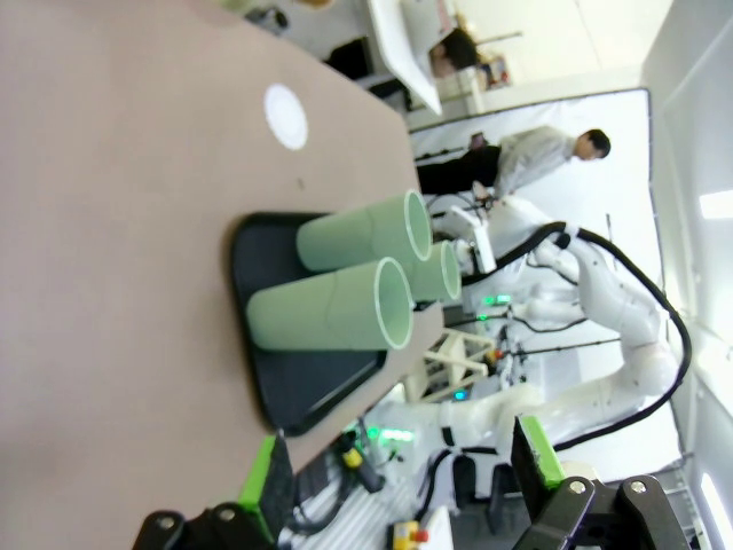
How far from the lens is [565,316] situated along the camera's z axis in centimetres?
220.6

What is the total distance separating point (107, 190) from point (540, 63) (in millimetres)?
4312

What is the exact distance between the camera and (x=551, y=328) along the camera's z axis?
7.477ft

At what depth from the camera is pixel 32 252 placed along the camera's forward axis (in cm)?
22.9

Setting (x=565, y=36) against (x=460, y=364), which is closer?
(x=460, y=364)

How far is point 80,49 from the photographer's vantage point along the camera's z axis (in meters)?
0.26

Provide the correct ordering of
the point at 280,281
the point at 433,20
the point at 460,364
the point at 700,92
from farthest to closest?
the point at 700,92, the point at 460,364, the point at 433,20, the point at 280,281

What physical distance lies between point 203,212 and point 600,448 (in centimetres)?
406.1

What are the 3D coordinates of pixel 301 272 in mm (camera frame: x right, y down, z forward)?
(-86, -13, 540)

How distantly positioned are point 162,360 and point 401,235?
0.28m

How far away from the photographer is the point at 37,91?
227 mm

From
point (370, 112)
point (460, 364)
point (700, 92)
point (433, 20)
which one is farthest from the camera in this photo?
point (700, 92)

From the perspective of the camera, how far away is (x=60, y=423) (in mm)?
230

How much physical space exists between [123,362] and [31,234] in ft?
0.41

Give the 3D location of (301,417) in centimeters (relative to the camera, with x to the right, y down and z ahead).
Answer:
(-8.2, 16.7, 49.5)

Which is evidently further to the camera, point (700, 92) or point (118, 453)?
point (700, 92)

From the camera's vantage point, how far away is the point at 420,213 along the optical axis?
0.52 meters

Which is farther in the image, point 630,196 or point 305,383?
point 630,196

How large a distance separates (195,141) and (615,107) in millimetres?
3169

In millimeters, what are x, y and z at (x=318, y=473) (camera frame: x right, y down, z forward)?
(-92, 358, 725)

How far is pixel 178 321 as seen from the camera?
13.85 inches

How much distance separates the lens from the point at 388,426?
985 mm

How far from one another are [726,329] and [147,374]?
416.7 centimetres
